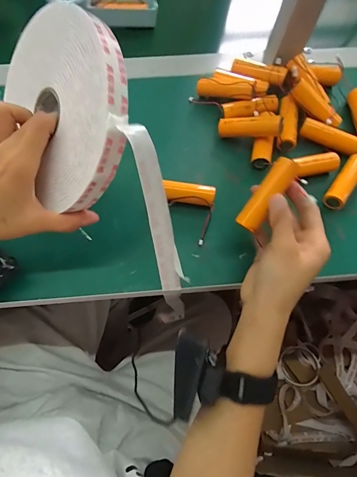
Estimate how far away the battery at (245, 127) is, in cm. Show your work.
Opposite edges: (217, 128), (280, 125)
True span ≈ 7.4 cm
Apparent span = √((280 − 217)² + (128 − 125)²) = 63 px
Focal length ≈ 300 px
Distance from the camera = focal length × true span ÷ apparent span = 300 × 7.4 ÷ 63 = 35.2 cm
